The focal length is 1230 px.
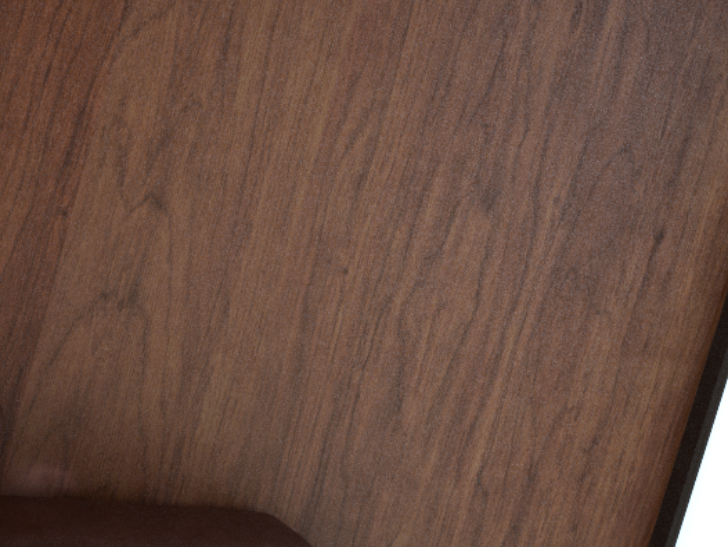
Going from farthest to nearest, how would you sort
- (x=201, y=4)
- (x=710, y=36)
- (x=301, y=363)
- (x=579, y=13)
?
(x=710, y=36) → (x=579, y=13) → (x=301, y=363) → (x=201, y=4)

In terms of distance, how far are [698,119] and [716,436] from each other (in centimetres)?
75

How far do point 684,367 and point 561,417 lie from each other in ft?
1.27

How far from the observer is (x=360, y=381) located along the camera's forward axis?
94.5 inches

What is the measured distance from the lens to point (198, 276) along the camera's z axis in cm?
213

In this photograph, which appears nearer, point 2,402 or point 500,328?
point 2,402

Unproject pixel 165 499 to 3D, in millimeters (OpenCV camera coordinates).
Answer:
(-358, 407, 2209)

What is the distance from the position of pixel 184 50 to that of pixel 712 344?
1577mm

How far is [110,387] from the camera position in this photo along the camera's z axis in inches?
82.3

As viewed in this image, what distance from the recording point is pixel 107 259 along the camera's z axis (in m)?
2.03

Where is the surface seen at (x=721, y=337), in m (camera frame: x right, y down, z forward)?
(0.84, 0.15, 2.97)

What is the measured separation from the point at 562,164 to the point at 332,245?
574 millimetres

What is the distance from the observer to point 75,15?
1.89 m

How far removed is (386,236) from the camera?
2351mm

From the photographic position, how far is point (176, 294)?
2118 mm

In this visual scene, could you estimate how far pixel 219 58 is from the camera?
6.74 ft

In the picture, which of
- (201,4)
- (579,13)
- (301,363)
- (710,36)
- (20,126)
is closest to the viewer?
(20,126)

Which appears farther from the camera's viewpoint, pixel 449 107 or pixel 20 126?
pixel 449 107

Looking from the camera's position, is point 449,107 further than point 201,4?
Yes

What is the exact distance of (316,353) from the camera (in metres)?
2.32

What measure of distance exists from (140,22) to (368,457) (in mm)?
994

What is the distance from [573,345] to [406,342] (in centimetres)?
46

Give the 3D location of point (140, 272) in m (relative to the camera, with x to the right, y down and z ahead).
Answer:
(-0.38, 0.00, 2.07)
